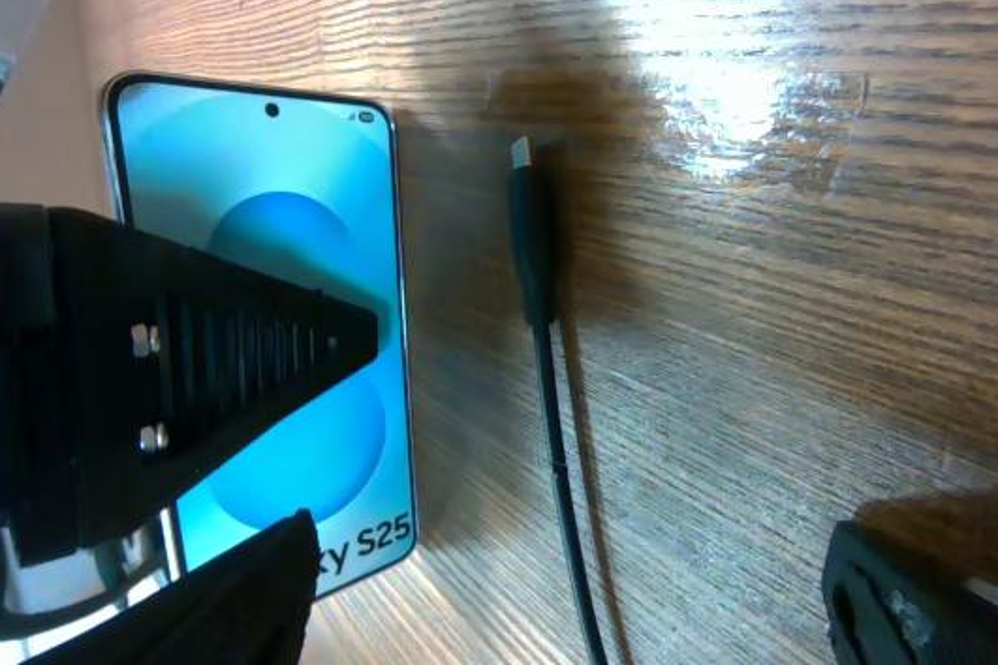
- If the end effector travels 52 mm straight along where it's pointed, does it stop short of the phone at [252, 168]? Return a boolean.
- true
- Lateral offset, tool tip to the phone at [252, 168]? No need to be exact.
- Maybe 8 cm to the left.
